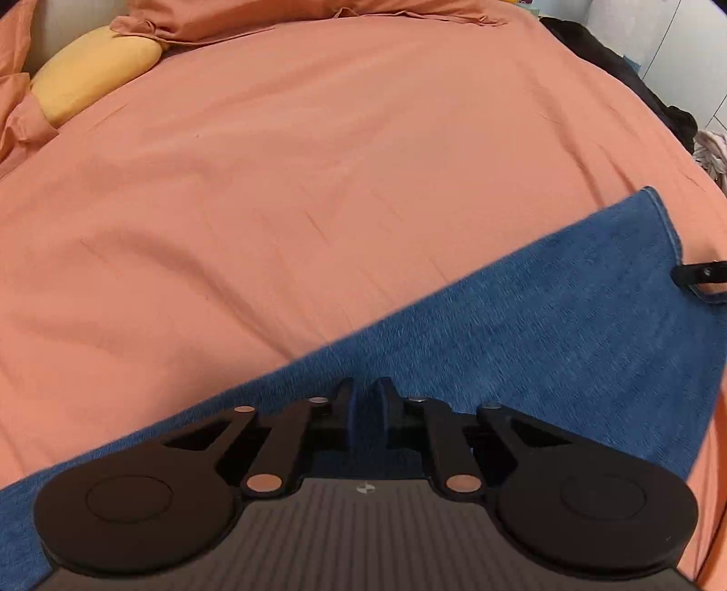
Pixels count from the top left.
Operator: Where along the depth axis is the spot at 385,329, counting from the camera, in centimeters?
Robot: 14.1cm
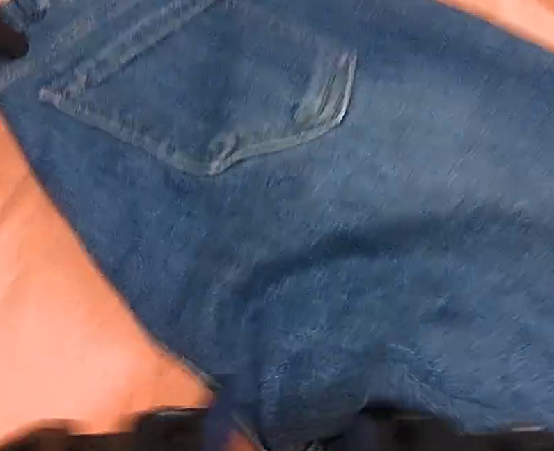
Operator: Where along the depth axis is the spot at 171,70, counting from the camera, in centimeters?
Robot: 26.2cm
